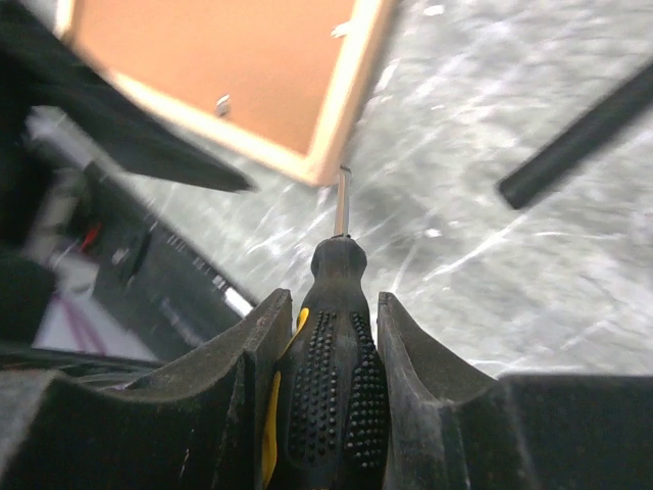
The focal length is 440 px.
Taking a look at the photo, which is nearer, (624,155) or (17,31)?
(17,31)

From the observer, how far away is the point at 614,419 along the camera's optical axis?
0.030 metres

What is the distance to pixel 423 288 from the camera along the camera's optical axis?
0.987 feet

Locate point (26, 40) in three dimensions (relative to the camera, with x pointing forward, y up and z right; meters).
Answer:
(0.163, 0.073, -0.107)

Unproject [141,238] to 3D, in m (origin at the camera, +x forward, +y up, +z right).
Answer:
(0.437, 0.006, -0.178)

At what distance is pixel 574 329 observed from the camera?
0.255m

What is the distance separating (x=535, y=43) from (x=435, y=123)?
7.3 centimetres

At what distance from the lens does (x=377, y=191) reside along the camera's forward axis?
1.022 ft

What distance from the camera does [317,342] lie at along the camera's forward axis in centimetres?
11.4

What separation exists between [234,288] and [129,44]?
24.5 cm

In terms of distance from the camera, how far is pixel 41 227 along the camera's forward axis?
20.9 centimetres

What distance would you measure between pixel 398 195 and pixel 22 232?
0.695ft

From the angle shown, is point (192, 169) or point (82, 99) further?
point (192, 169)

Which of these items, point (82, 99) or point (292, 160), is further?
point (292, 160)

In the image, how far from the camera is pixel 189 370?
0.080 m

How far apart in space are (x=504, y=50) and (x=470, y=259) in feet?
0.425

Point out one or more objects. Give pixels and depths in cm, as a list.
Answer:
- black rod [615,111]: 22.1 cm
- board [216,52]: 36.0 cm

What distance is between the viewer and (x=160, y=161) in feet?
0.701
